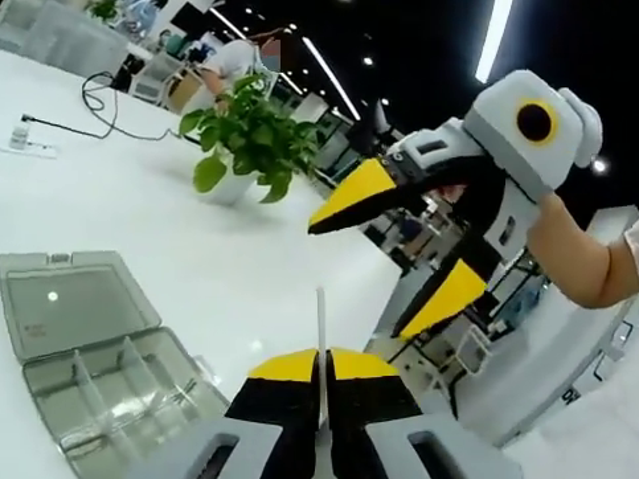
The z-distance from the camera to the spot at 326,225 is 129 millimetres.
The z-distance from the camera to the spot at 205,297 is 384 millimetres.
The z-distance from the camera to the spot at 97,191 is 353 millimetres.
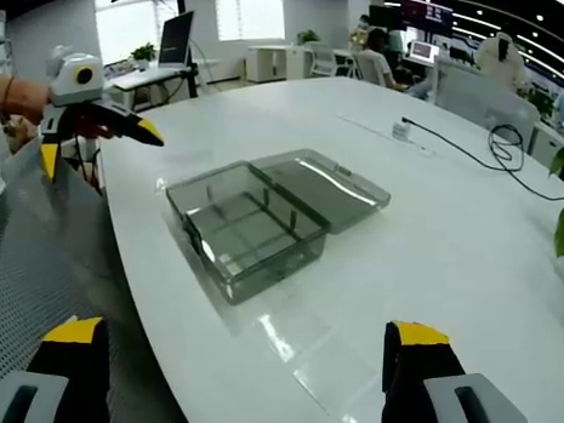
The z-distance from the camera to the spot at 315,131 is 558 millimetres.
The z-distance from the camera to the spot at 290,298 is 232 millimetres.
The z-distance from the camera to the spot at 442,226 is 315 millimetres.
